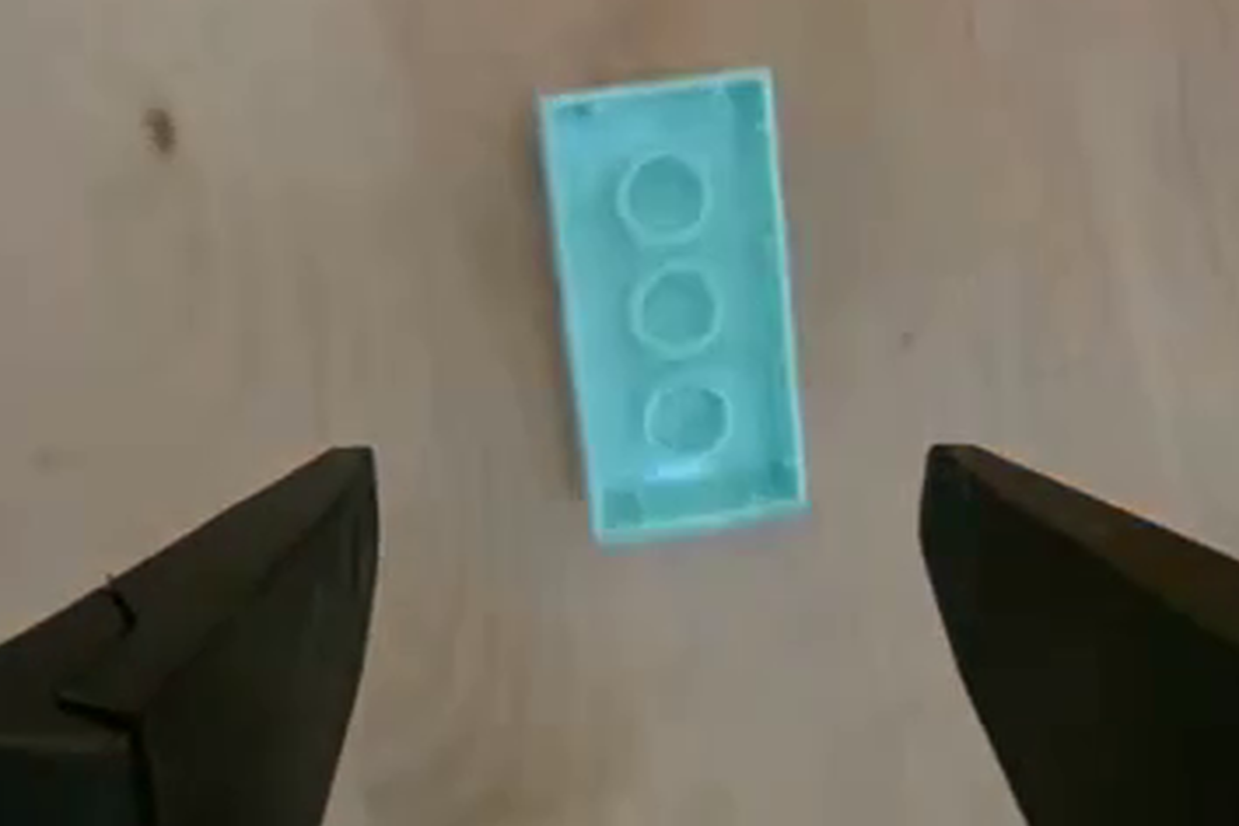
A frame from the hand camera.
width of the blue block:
32 millimetres
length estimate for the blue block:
64 millimetres
